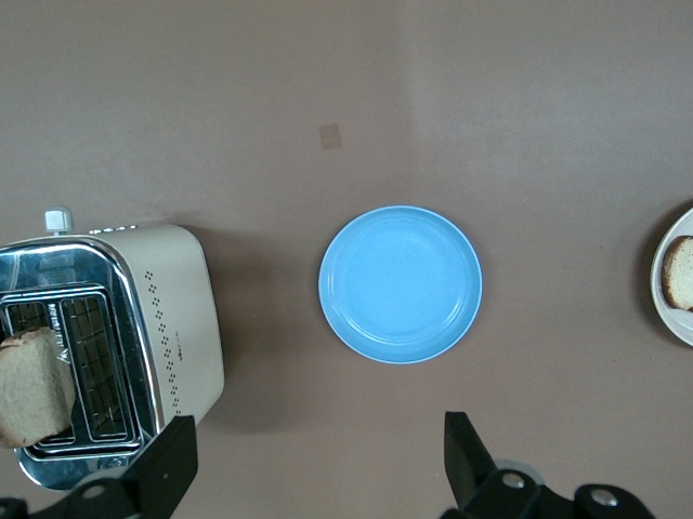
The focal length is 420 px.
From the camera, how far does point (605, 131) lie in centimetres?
49.0

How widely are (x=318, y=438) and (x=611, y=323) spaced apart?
41.2cm

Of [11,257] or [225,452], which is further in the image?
[225,452]

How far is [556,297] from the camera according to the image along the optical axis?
526 millimetres

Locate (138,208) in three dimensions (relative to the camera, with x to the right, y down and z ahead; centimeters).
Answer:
(-27.5, -7.3, 54.2)

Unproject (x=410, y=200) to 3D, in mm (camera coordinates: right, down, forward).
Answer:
(75, -78, 518)

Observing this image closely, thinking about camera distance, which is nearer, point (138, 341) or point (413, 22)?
point (138, 341)

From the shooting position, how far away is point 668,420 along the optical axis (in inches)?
21.34

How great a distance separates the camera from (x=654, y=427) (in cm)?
54.5

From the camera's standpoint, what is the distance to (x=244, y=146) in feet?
1.707

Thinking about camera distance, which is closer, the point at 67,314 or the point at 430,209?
the point at 67,314

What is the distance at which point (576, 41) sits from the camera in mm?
476

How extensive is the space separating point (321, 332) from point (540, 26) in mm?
451

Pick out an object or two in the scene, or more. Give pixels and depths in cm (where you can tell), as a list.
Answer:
- plate (658,297): 50.1 cm
- slice (682,273)

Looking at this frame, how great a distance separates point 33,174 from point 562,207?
67.5 cm

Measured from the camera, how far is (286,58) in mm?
500

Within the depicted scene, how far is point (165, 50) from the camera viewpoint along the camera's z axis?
0.508 metres

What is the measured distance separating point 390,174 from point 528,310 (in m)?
0.246
